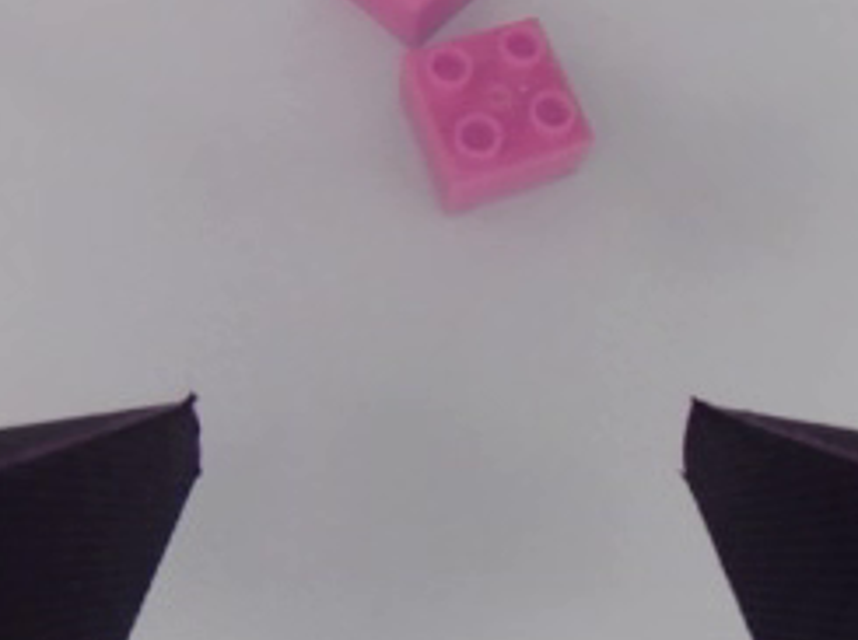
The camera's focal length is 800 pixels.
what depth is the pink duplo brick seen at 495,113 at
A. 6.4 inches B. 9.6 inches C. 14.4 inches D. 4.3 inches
A
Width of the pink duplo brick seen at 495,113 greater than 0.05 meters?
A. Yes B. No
B
